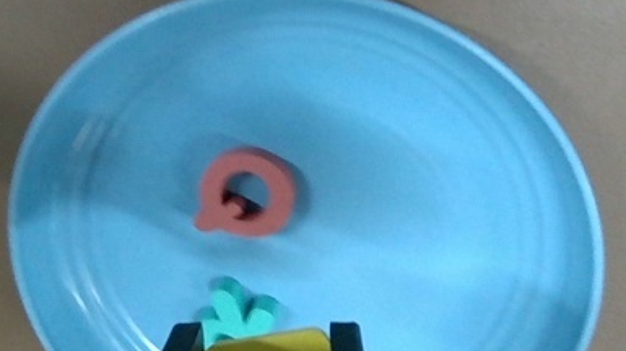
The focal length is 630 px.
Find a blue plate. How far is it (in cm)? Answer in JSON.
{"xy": [443, 231], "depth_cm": 21.7}
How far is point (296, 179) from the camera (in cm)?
21.7
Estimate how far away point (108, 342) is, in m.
0.239
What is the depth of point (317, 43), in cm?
19.5
